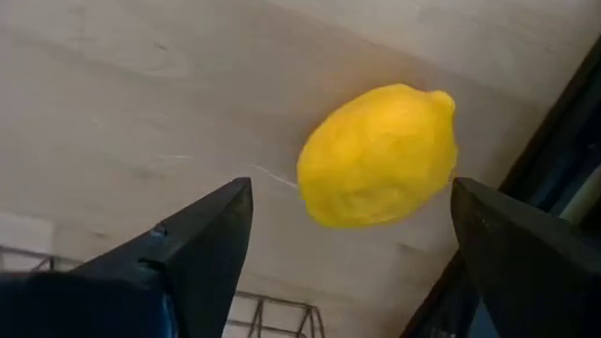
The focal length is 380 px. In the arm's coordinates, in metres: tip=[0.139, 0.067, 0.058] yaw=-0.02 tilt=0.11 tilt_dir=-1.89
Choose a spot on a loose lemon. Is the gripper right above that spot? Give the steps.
Loose lemon: at (380, 158)
Going straight down, the gripper lands at: (356, 155)
Error right in the picture: about 0.008 m
Error up in the picture: about 0.001 m
Picture right, in the arm's axes = (cos(yaw), sin(yaw)) = (cos(-0.02), sin(-0.02)) = (1.000, -0.020)
Picture up, in the arm's axes = (-sin(yaw), cos(yaw)) = (0.020, 1.000)
Move = error right * picture right + error up * picture up = 0.008 * (1.000, -0.020) + 0.001 * (0.020, 1.000) = (0.008, 0.001) m
New position = tip + move = (0.139, 0.067) + (0.008, 0.001) = (0.147, 0.068) m
Length of the move = sqrt(0.008^2 + 0.001^2) = 0.008 m
Lined up (within 0.02 m)? 0.008 < 0.02, so yes
